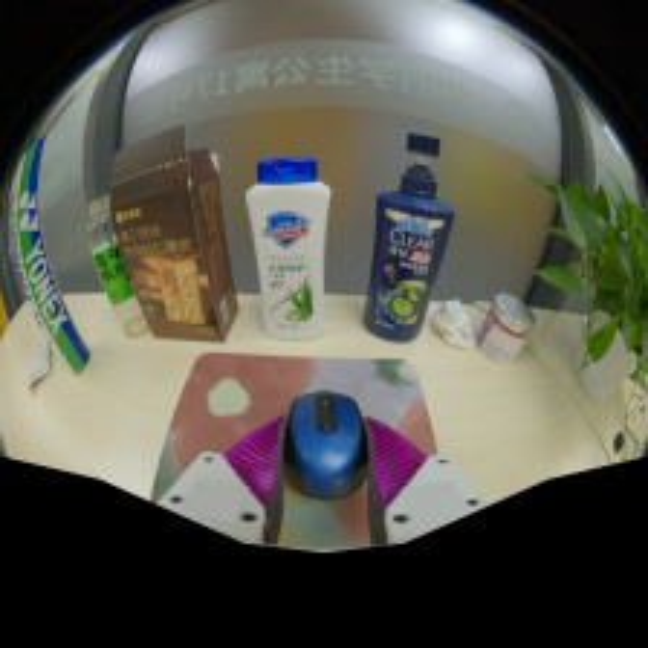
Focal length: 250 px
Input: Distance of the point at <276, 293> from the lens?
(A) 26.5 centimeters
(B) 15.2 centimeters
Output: (A) 26.5 centimeters
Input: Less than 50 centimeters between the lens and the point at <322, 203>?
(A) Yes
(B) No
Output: (A) Yes
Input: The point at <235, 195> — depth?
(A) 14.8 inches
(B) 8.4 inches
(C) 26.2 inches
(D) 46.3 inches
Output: (A) 14.8 inches
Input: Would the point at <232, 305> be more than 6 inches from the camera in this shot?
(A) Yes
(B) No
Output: (A) Yes
